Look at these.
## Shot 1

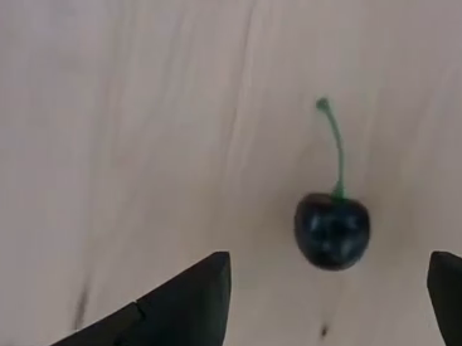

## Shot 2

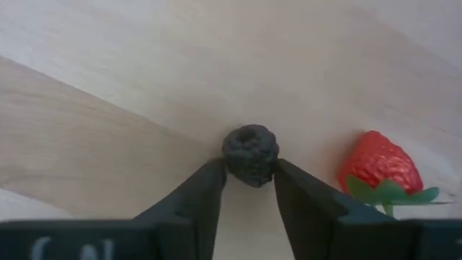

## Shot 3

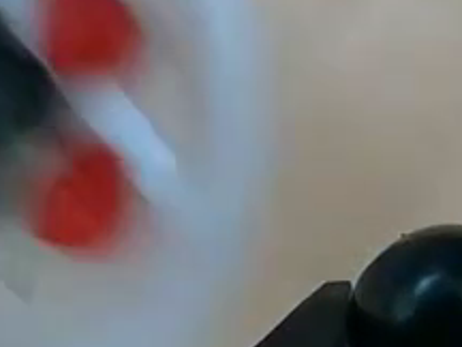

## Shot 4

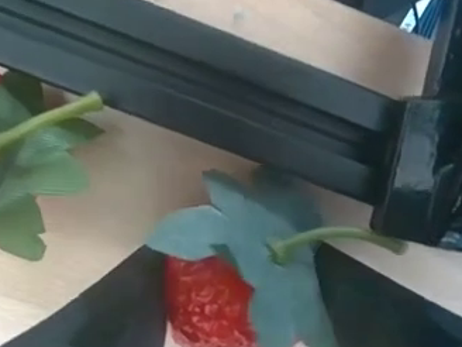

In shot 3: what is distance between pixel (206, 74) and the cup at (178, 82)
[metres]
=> 0.008 meters.
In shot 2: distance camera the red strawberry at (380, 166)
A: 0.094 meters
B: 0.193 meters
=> A
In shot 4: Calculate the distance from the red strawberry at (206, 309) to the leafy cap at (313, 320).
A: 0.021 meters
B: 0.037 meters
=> A
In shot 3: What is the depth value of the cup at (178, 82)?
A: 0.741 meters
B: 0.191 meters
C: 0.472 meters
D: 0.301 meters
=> B
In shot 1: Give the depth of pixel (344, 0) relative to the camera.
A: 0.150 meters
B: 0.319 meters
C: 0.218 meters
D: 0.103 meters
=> A
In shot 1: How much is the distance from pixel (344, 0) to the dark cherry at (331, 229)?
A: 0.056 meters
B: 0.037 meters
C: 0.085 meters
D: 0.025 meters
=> C
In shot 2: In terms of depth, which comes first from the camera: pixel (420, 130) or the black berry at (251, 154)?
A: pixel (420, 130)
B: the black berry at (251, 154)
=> B
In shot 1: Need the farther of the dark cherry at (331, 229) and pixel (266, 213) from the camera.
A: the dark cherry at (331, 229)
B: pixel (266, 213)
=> B
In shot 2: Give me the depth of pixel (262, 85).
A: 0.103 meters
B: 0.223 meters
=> A
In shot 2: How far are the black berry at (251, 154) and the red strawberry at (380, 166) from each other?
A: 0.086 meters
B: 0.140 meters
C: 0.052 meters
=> C
